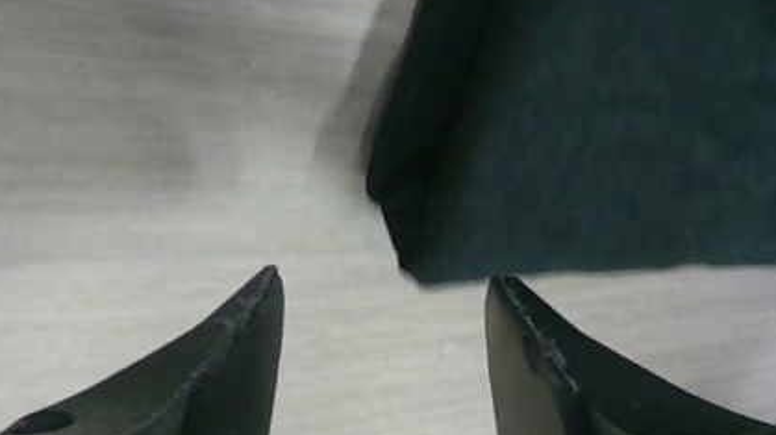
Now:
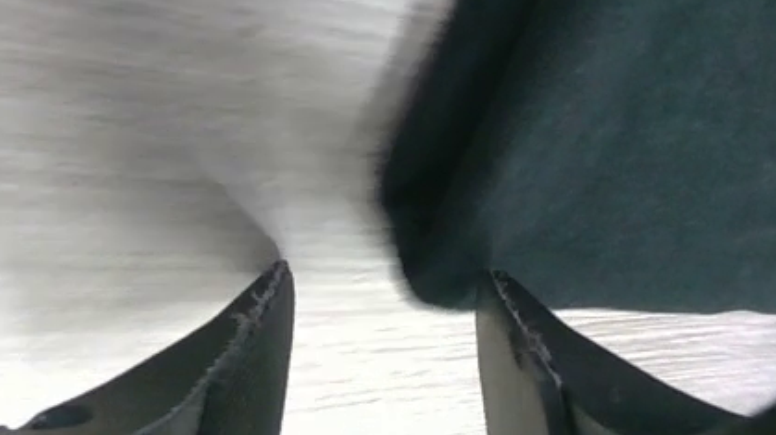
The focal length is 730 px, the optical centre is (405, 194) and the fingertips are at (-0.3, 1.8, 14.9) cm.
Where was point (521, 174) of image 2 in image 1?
[493, 172]
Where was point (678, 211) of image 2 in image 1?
[630, 188]
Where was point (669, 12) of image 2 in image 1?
[602, 26]
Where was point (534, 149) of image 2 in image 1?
[502, 150]
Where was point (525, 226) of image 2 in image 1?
[502, 213]
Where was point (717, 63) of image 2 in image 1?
[649, 64]
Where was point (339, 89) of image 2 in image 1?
[318, 104]
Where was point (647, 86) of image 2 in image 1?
[592, 88]
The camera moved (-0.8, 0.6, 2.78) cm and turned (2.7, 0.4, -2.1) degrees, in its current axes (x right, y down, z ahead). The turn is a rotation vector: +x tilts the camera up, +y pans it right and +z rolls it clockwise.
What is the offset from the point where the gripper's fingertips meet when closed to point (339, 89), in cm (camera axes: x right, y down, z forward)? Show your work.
Same point in image 1: (318, 104)
Lens distortion: small
With the camera's turn undone = (318, 104) rotated by (-2.7, -0.4, 2.1) degrees = (316, 135)
Disparity in y = 135 − 89 = 46 px
Pixels from centre = 135 − 194 = -59 px
Depth = (focal length × move down − pixels from centre × move ahead) ÷ disparity = (730 × 0.6 − (-59) × 2.78) ÷ 46 = (438 − (-164.02)) ÷ 46 = 602.02 ÷ 46 = 13.1 cm
Right of the camera = (x − centre x) × depth ÷ focal length = (339 − 405) × 13.1 ÷ 730 = -1.2 cm
Down from the camera = (y − centre y) × depth ÷ focal length = (89 − 194) × 13.1 ÷ 730 = -1.9 cm
Offset = (right, down, depth) − fingertips = (-1.2, -1.9, 13.1) − (-0.3, 1.8, 14.9) = (-0.9, -3.7, -1.8) cm
Between the fingers? no
